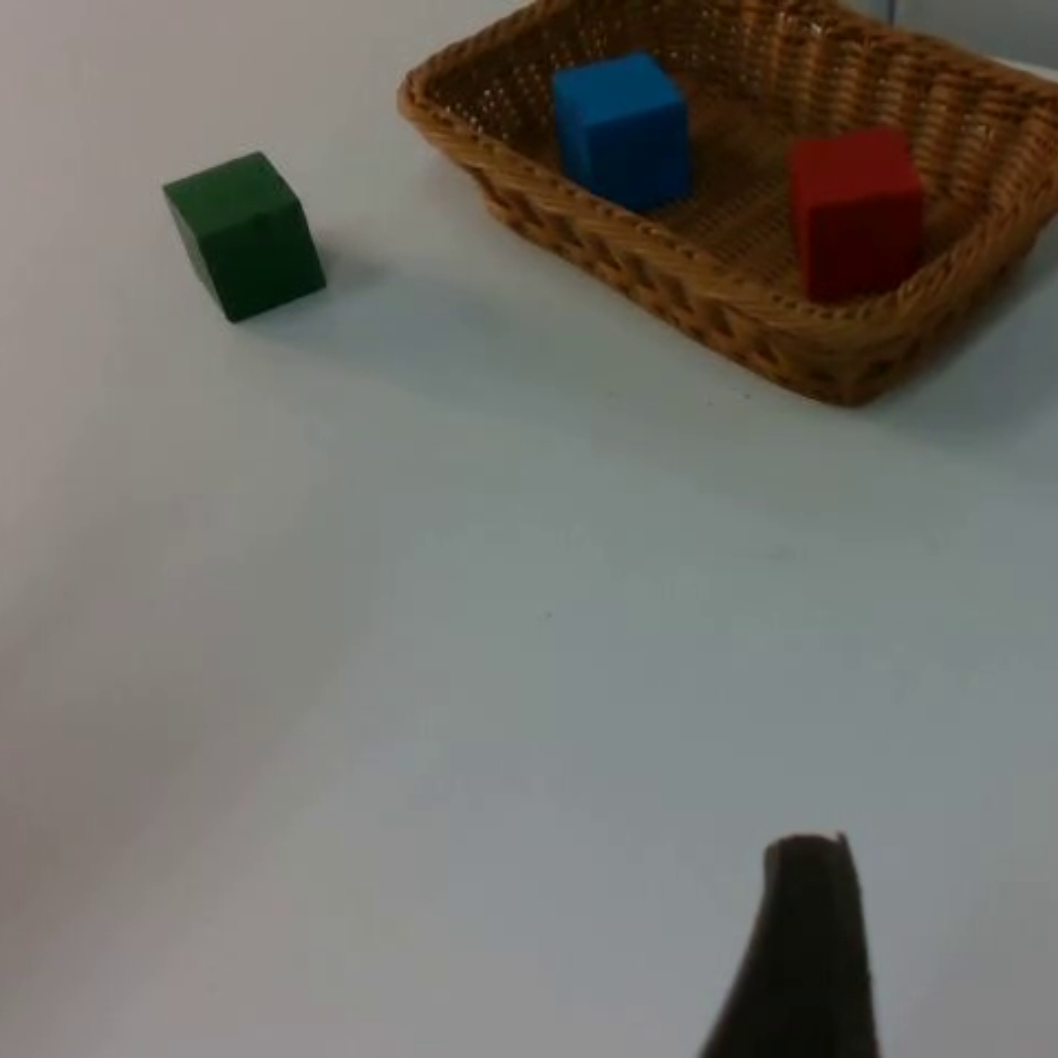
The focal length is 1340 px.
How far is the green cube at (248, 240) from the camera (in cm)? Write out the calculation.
True size ≈ 6.6 cm
Endpoints: (220, 166), (273, 307)
Size in the image = √((273 - 220)² + (307 - 166)²) = 151 px
Distance from the camera = focal length · true size / size in the image = 1340 · 6.6 / 151 = 58.6 cm
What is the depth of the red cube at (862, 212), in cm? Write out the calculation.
True size ≈ 5.2 cm
Endpoints: (795, 224), (921, 203)
Size in the image = √((921 - 795)² + (224 - 203)²) = 128 px
Distance from the camera = focal length · true size / size in the image = 1340 · 5.2 / 128 = 54.4 cm
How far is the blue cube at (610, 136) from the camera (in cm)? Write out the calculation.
True size ≈ 6.1 cm
Endpoints: (560, 145), (686, 123)
Size in the image = √((686 - 560)² + (145 - 123)²) = 128 px
Distance from the camera = focal length · true size / size in the image = 1340 · 6.1 / 128 = 63.9 cm
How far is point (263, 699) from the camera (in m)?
0.482
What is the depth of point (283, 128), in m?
0.733
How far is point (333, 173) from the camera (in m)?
0.701
